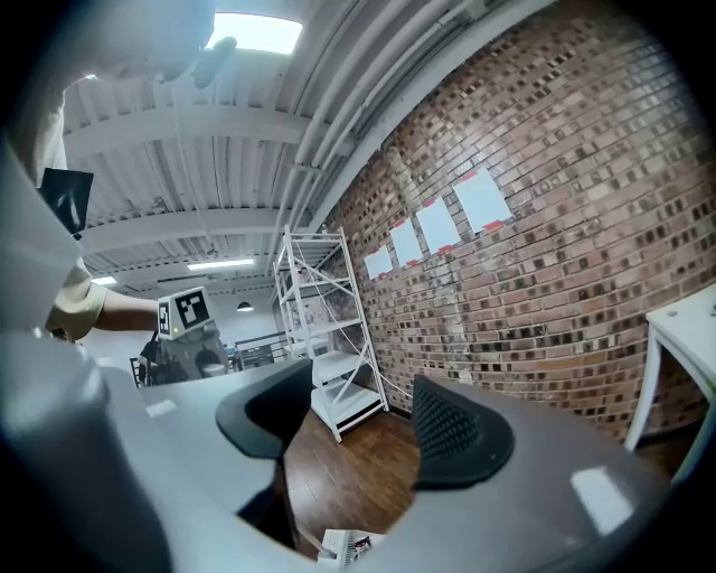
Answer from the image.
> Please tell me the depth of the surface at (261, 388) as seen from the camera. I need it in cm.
5.3 cm
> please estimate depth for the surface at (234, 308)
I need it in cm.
408.8 cm
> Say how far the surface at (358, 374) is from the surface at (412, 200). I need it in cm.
186.9 cm
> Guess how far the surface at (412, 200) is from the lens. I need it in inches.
41.2 in
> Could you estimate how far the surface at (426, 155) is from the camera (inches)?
35.0 in
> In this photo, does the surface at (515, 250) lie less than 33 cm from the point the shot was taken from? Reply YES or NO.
NO
